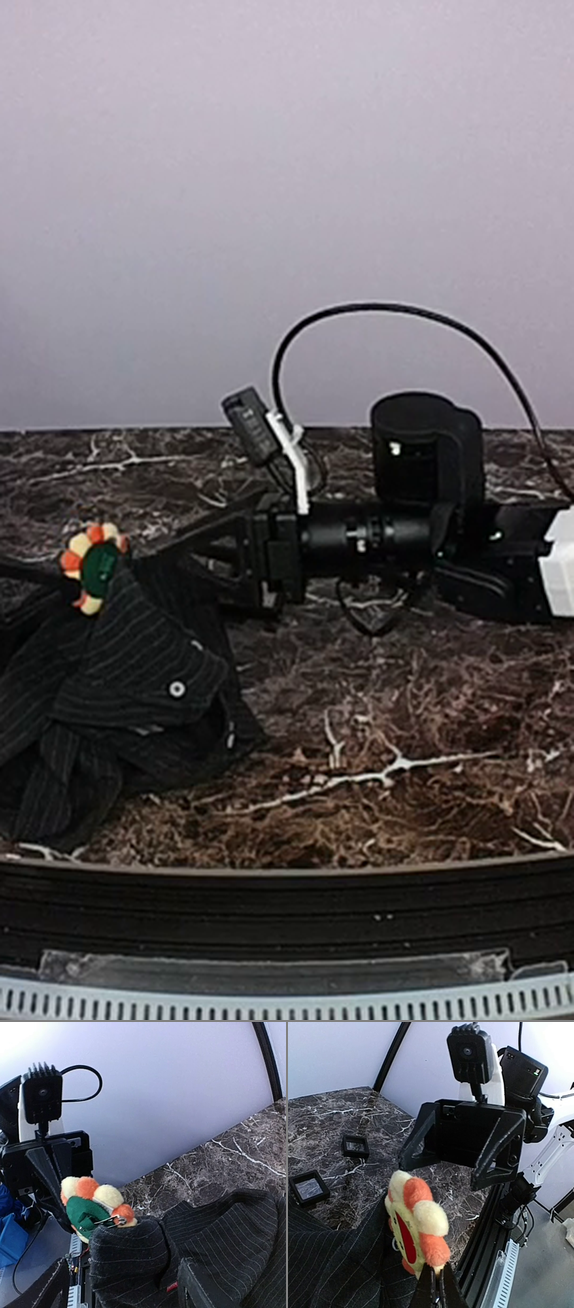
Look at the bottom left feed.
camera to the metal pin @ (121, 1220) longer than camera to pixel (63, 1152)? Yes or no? No
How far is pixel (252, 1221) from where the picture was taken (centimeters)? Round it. 31 cm from the camera.
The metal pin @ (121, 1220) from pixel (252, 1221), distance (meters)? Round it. roughly 0.28 m
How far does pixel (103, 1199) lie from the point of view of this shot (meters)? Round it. The depth is 0.12 m.
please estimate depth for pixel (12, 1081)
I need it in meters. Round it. I'd estimate 0.21 m.
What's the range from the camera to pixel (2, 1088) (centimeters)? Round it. About 20 cm.
